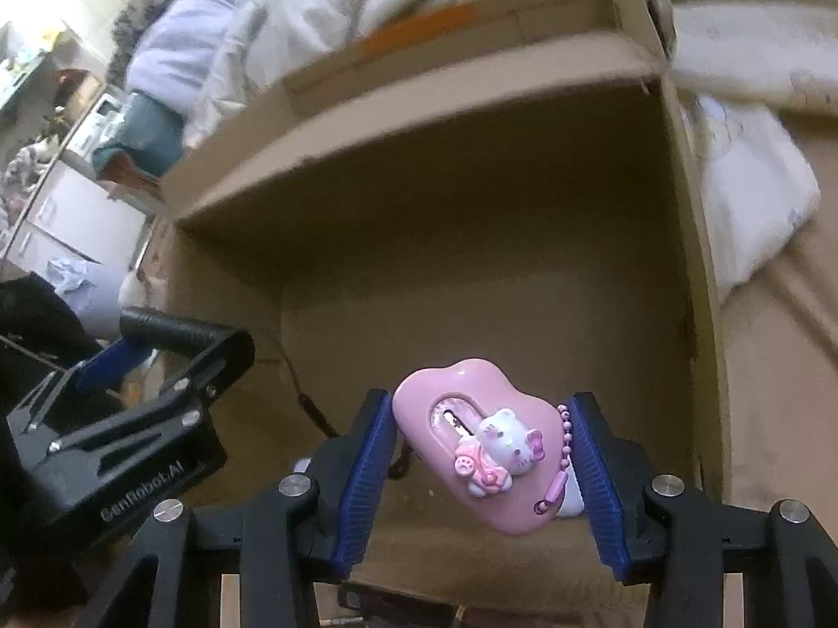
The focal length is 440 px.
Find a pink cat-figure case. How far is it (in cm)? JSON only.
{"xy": [495, 443], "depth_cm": 10.0}
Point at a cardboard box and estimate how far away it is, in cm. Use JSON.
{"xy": [480, 179], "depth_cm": 21.5}
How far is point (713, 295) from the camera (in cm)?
11.7
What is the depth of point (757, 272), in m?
0.21
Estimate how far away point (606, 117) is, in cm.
16.1
